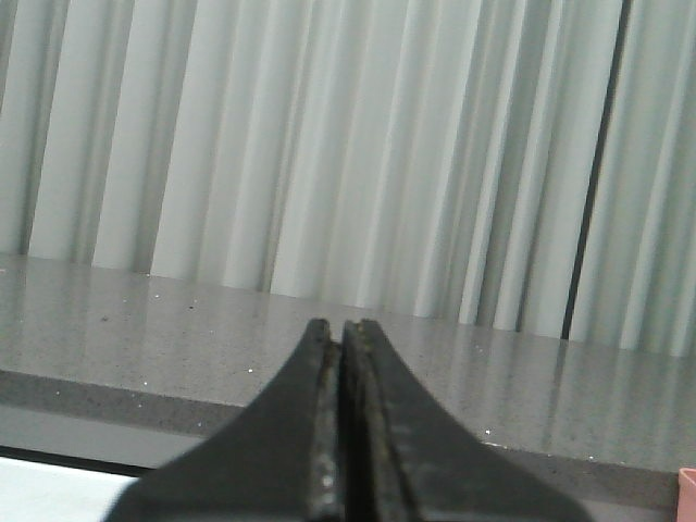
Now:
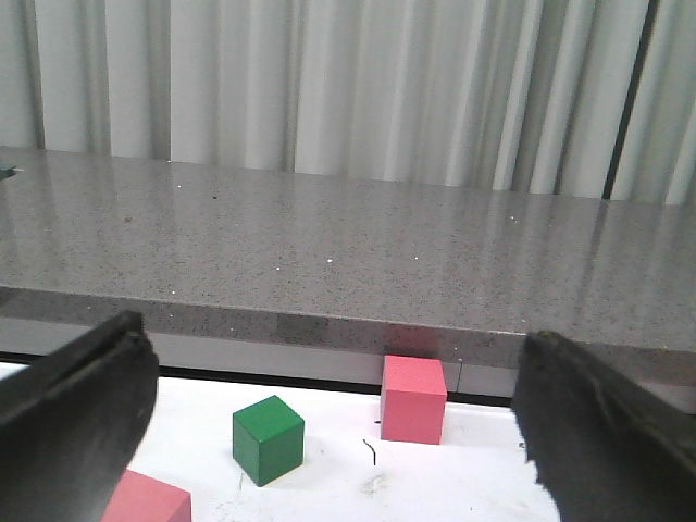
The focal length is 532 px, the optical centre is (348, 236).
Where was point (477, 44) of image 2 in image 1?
[445, 190]
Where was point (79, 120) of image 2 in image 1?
[68, 230]
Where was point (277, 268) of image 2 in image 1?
[250, 370]
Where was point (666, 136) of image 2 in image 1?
[615, 284]
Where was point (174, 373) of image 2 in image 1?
[131, 472]
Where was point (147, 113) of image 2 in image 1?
[135, 229]
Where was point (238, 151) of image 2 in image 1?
[218, 270]
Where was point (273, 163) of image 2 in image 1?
[250, 284]
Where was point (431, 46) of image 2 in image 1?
[404, 189]
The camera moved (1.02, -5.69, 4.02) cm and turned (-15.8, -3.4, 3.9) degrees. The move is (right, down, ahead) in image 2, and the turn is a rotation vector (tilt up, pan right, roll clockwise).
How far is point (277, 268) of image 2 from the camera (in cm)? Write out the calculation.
Same point in image 1: (250, 370)
Lens distortion: small
With the camera's turn undone = (250, 370) rotated by (15.8, 3.4, -3.9) degrees = (289, 225)
Parallax in y = 225 - 268 = -43 px
Pixels from centre = 225 - 236 = -11 px
Depth = (focal length · move down - pixels from centre · move ahead) / parallax = (532 · (-5.69) - (-11) · 4.02) / (-43) = (-3027.08 - (-44.22)) / (-43) = -2982.86 / (-43) = 69.4 cm
